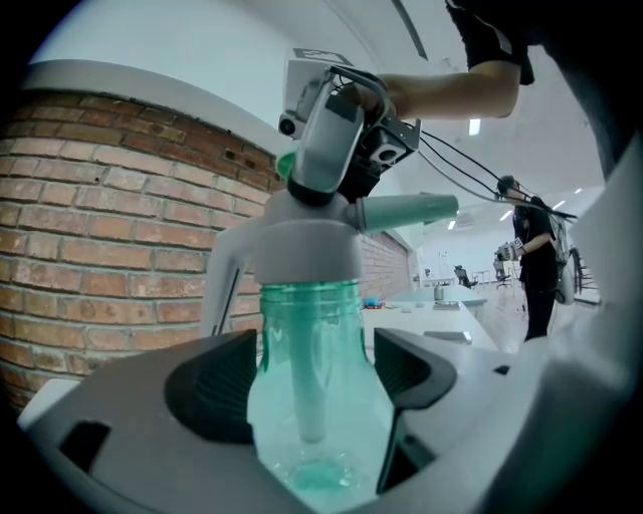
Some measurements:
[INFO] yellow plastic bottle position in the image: no yellow plastic bottle in view
[INFO] camera depth of the spot at column 393, row 273: 1.664 m
[INFO] the spot at column 265, row 119 or the teal spray bottle at column 308, row 327 farther away: the spot at column 265, row 119
[INFO] camera range to the spot at column 248, row 214: 0.434 m
